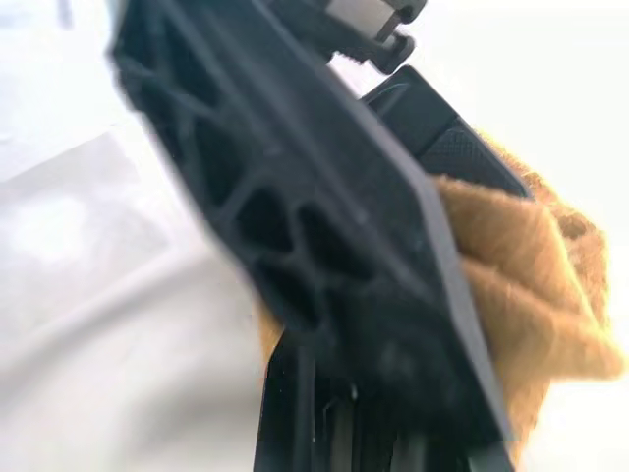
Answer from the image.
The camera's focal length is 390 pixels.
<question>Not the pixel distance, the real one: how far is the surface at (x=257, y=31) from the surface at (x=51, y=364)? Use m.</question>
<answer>0.107 m</answer>
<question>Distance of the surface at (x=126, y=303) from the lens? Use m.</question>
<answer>0.117 m</answer>
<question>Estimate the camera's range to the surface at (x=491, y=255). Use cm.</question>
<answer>6.2 cm</answer>
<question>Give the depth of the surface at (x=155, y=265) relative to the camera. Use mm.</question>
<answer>122 mm</answer>
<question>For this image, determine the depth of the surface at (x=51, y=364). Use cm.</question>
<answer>10.9 cm</answer>
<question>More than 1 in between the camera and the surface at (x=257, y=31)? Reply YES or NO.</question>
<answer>YES</answer>
